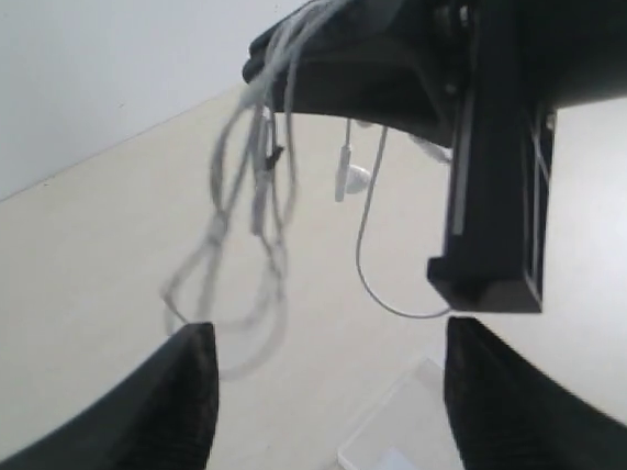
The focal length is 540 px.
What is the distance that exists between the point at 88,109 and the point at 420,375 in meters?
0.404

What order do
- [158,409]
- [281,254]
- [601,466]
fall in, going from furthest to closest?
[281,254] → [158,409] → [601,466]

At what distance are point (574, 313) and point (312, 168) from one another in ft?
0.918

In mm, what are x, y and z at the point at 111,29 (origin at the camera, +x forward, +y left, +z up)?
(508, 189, 193)

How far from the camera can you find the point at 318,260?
1.602 ft

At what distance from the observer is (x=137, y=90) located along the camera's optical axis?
56.8 centimetres

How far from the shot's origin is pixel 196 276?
48.1 centimetres

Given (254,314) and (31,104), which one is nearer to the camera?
(254,314)

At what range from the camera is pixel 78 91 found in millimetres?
525

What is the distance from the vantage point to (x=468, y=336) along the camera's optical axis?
10.4cm

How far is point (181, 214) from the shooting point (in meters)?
0.526

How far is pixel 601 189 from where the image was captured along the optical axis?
0.538 meters

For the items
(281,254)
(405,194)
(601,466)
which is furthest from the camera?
(405,194)

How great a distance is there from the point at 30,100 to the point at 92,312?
20.5cm

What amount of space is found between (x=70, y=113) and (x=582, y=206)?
19.97 inches

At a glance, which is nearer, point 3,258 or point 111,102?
point 3,258

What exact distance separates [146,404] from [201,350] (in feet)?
0.070

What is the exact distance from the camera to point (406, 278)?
0.475 metres

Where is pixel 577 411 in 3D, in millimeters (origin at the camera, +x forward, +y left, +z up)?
(79, -38, -25)

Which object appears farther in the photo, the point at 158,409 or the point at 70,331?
the point at 70,331

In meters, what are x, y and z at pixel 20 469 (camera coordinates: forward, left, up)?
(0.067, 0.035, -0.028)

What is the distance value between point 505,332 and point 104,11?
44.9 cm

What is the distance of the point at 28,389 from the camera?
418 mm
